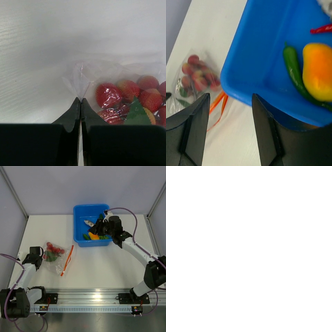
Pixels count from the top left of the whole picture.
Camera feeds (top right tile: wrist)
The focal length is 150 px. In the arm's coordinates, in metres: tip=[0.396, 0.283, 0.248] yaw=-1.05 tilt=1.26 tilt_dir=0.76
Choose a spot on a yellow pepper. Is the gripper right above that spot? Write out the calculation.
Yellow pepper: at (323, 72)
Spot straight below the gripper: (292, 111)
Offset right in the picture ~ 0.076 m
Offset up in the picture ~ 0.062 m
Picture right, in the arm's axes = (cos(yaw), sin(yaw)) = (cos(-1.05), sin(-1.05)) = (0.498, -0.867)
Picture up, in the arm's axes = (-sin(yaw), cos(yaw)) = (0.867, 0.498)
Move = offset right * picture right + offset up * picture up = 0.076 * (0.498, -0.867) + 0.062 * (0.867, 0.498) = (0.092, -0.035) m
Target = tip + move = (0.396, 0.283) + (0.092, -0.035) = (0.488, 0.248) m
Length of the move = sqrt(0.092**2 + (-0.035)**2) = 0.098 m
Lined up (within 0.02 m)? 0.098 >= 0.02, so no
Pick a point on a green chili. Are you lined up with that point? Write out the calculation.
Green chili: at (293, 66)
Spot straight below the gripper: (292, 111)
Offset right in the picture ~ 0.020 m
Offset up in the picture ~ 0.092 m
Picture right, in the arm's axes = (cos(yaw), sin(yaw)) = (cos(-1.05), sin(-1.05)) = (0.498, -0.867)
Picture up, in the arm's axes = (-sin(yaw), cos(yaw)) = (0.867, 0.498)
Move = offset right * picture right + offset up * picture up = 0.020 * (0.498, -0.867) + 0.092 * (0.867, 0.498) = (0.090, 0.028) m
Target = tip + move = (0.396, 0.283) + (0.090, 0.028) = (0.486, 0.311) m
Length of the move = sqrt(0.090**2 + 0.028**2) = 0.094 m
Lined up (within 0.02 m)? 0.094 >= 0.02, so no
